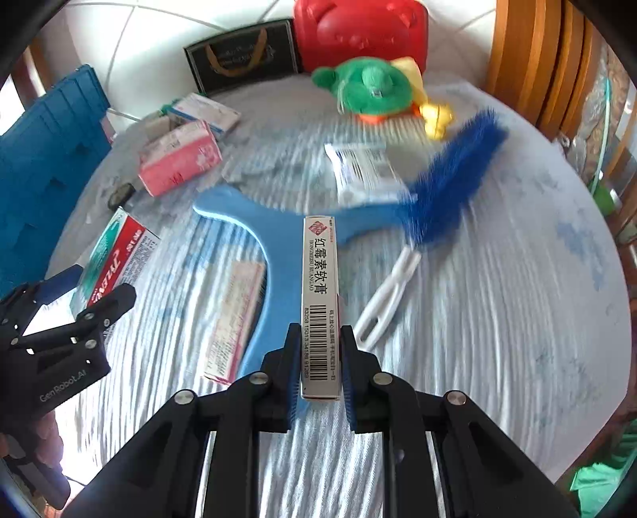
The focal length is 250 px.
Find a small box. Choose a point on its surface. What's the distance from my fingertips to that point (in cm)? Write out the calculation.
Where the fingertips would meet: pixel (320, 336), depth ≈ 12.9 cm
Small box: pixel (319, 299), depth ≈ 11.6 cm
Ahead = object depth − fingertip depth = 11.6 − 12.9 = -1.3 cm
Right of the fingertips ≈ 0.0 cm
Down from the fingertips ≈ -2.2 cm
Total distance = √(ahead² + right² + down²) = √((-1.3)² + 0.0² + (-2.2)²) = 2.6 cm
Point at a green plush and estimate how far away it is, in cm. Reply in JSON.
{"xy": [366, 85], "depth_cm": 23.8}
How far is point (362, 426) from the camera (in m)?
0.064
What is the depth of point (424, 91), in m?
0.286
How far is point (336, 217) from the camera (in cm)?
22.1
